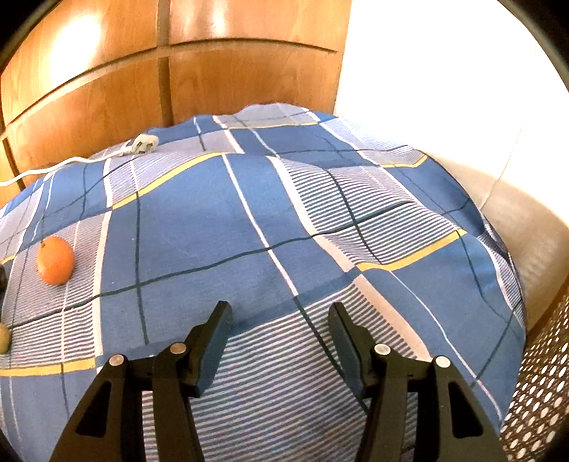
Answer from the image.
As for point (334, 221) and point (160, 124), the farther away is point (160, 124).
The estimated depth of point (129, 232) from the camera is 155 mm.
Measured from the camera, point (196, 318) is 117 mm away.
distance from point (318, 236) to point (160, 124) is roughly 376 mm
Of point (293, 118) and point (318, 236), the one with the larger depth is point (293, 118).
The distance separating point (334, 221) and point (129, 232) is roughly 175 mm.
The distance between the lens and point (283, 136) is 297 mm.
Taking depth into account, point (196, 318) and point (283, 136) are 280 mm apart.
